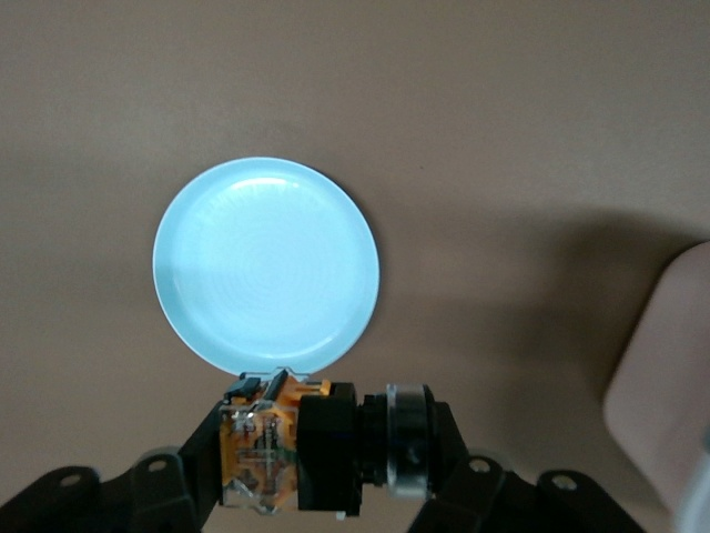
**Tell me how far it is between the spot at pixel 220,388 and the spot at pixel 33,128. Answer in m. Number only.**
0.266

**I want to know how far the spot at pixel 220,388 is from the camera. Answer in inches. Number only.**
15.4

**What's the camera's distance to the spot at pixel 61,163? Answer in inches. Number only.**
13.9

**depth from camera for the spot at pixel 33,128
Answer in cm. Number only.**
34.7

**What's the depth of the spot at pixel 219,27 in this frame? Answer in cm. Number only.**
32.9

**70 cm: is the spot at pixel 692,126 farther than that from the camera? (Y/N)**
N

